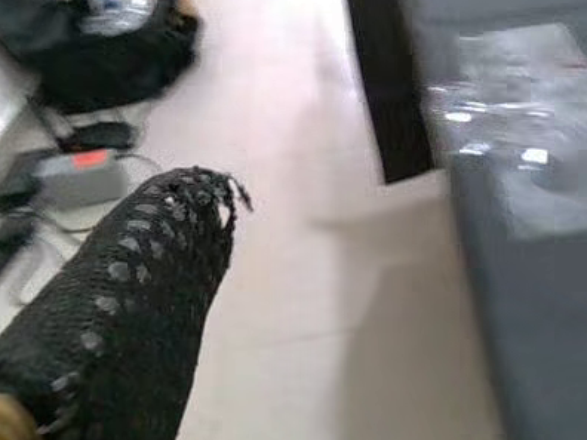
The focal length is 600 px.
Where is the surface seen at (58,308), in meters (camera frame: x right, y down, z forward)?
(-0.023, 0.009, 0.065)

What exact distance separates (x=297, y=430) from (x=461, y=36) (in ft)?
2.460

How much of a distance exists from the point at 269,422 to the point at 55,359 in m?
0.952

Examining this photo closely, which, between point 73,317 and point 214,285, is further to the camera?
point 214,285

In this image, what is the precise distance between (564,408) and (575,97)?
16.2cm

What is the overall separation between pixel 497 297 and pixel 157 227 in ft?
0.475

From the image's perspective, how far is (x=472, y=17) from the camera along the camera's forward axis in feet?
1.143

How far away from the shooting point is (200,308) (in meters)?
0.089

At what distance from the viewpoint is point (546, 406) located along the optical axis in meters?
0.165

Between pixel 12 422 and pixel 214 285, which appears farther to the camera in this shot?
pixel 214 285

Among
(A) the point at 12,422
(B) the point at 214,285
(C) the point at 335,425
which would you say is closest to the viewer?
(A) the point at 12,422

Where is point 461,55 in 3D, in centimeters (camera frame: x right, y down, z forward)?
(9.3, -9.1, 31.8)

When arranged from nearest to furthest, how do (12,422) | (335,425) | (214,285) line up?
(12,422)
(214,285)
(335,425)

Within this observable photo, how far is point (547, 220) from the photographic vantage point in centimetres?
21.3

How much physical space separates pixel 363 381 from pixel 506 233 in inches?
31.75

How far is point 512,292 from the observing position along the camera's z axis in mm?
194

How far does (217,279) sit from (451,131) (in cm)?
19.8

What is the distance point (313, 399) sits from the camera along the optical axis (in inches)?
38.42

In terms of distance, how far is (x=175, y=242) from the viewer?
8.1cm

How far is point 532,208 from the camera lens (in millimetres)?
220

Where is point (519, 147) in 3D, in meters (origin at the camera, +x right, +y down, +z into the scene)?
(0.097, -0.031, 0.248)

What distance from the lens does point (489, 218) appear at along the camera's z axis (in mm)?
221
